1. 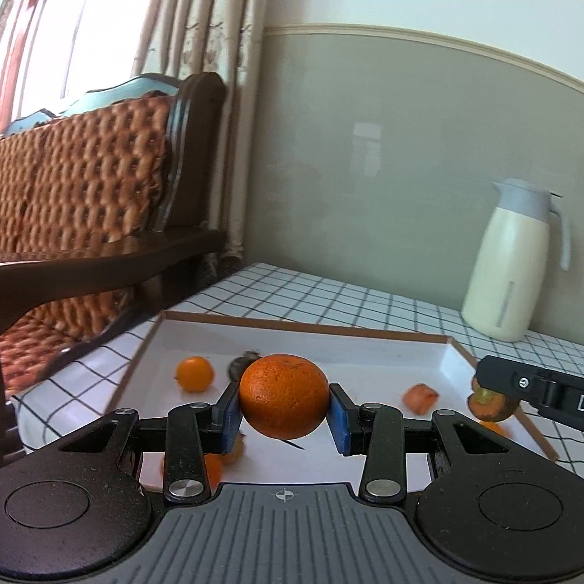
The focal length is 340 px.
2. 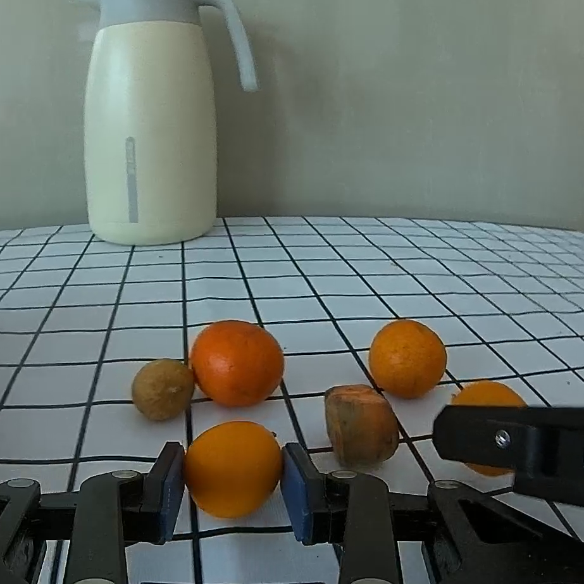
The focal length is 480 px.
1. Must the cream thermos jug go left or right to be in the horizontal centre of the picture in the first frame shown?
Left
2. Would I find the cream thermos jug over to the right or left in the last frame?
Left
